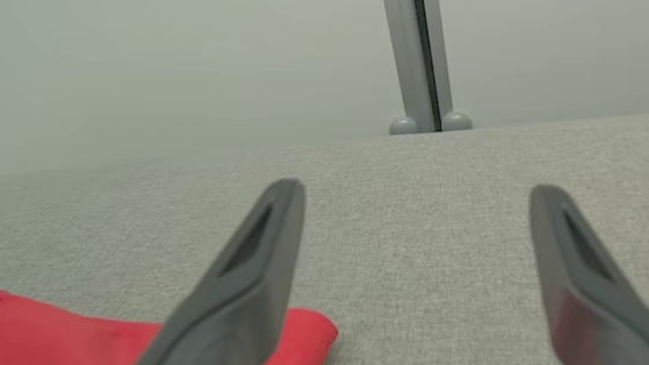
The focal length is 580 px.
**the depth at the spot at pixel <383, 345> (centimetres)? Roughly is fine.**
The camera is 26 centimetres from the spot at pixel <383, 345>.

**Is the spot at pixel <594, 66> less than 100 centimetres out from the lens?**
yep

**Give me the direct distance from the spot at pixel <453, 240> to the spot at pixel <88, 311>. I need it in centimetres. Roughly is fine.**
The distance is about 21 centimetres.

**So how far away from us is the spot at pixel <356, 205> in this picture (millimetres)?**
Roughly 368 millimetres.

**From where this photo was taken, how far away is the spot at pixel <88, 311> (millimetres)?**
344 millimetres.

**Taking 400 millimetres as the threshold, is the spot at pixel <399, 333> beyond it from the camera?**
nope

